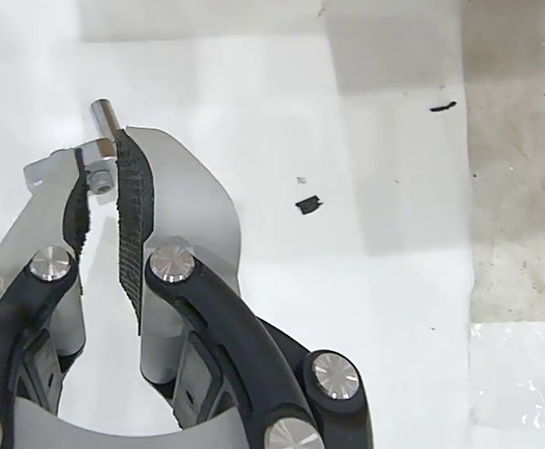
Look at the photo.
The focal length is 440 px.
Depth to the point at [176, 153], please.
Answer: about 104 millimeters
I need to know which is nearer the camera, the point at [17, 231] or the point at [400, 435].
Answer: the point at [17, 231]
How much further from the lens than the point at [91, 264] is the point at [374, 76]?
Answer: about 32 millimeters
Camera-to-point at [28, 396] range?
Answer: about 72 millimeters
